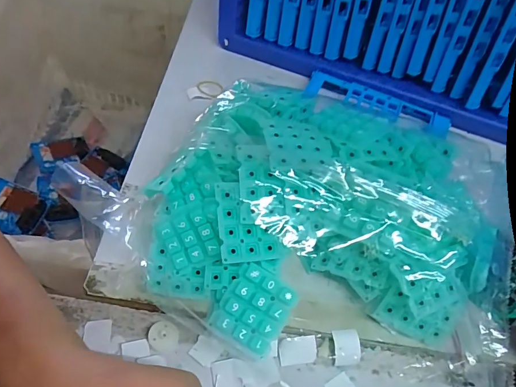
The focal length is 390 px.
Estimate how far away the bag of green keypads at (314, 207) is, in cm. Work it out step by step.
Edge pixels: (148, 245), (508, 245)
Actual size: about 29.4 cm
Apparent size = 508 - 148 = 360 px
Distance = focal length * actual size / apparent size = 390 * 29.4 / 360 = 31.9 cm
